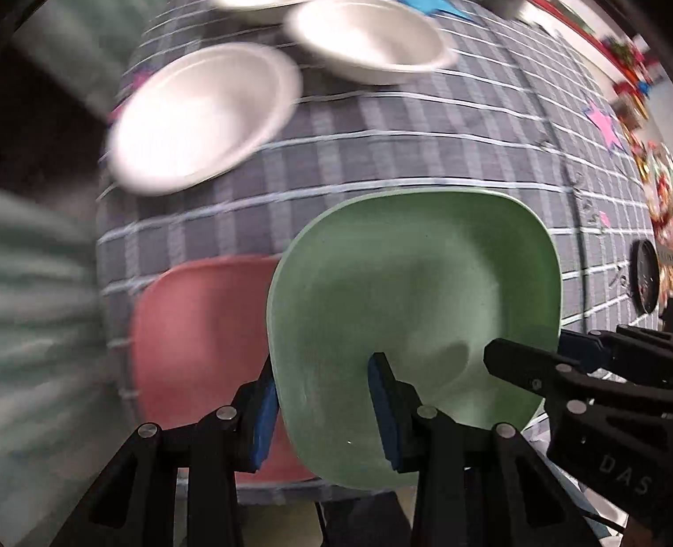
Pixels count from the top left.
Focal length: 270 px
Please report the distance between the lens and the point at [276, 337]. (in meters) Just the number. 0.100
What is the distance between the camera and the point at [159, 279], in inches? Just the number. 6.0
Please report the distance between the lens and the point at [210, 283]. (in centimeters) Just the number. 15.3
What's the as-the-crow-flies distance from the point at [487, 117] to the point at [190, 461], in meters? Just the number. 0.267
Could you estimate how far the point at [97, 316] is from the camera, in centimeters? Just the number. 14.6
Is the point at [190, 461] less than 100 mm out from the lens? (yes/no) Yes.
